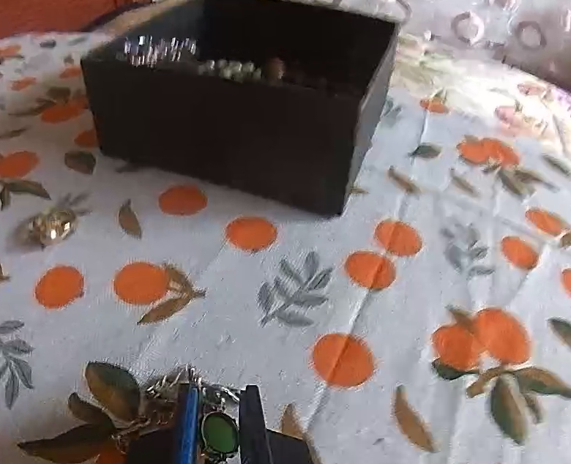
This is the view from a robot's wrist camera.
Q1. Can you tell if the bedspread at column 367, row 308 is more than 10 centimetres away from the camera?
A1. yes

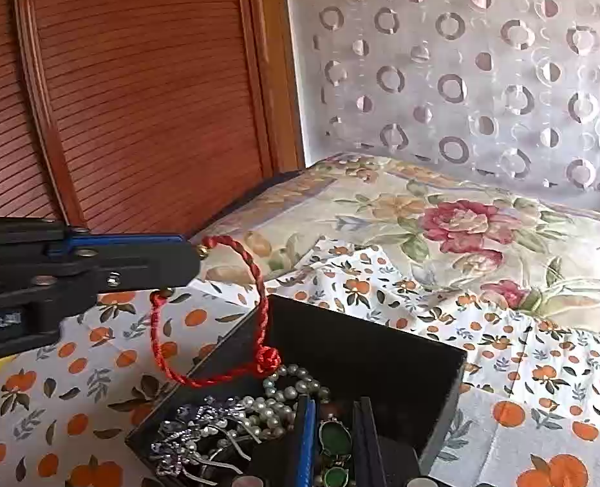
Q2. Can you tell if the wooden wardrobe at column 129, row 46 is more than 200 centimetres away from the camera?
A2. no

